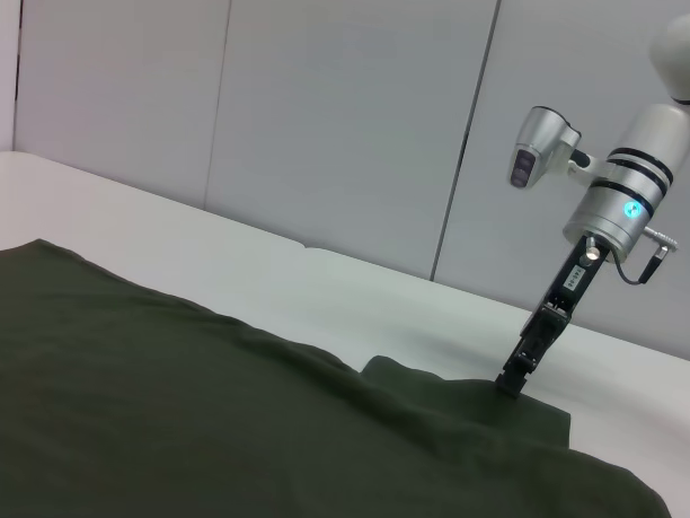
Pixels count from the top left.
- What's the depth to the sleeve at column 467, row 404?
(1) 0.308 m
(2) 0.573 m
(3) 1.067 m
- (2)
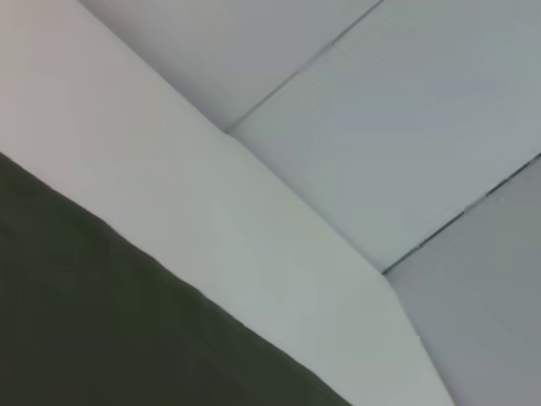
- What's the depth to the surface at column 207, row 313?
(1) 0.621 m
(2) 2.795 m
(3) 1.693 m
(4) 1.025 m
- (1)
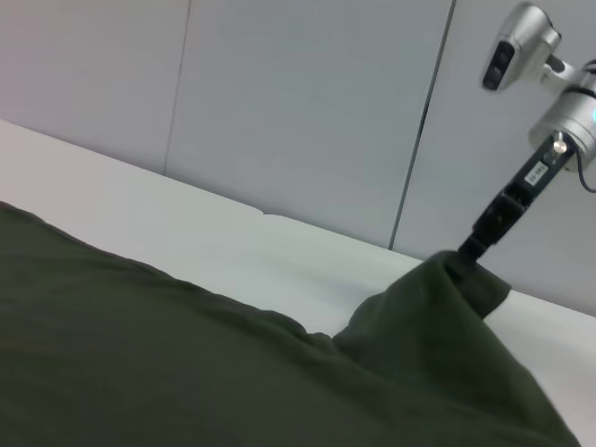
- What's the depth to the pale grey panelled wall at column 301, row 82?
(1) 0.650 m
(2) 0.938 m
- (2)
